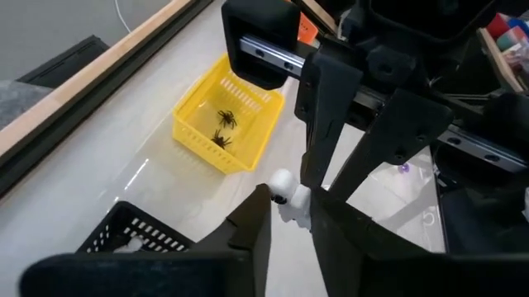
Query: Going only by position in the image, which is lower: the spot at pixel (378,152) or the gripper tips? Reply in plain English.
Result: In the image, the gripper tips appear lower than the spot at pixel (378,152).
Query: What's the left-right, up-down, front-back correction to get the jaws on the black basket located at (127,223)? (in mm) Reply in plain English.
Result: Estimate: 136 mm left, 88 mm down and 106 mm forward.
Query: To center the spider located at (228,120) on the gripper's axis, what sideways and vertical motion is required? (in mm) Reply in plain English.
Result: The alignment correction needed for the spider located at (228,120) in the tool frame is 68 mm left and 38 mm down.
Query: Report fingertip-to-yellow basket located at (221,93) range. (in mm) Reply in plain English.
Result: It's 329 mm.
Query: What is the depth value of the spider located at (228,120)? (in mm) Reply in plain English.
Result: That's 396 mm.
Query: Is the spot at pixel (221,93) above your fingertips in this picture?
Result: Yes.
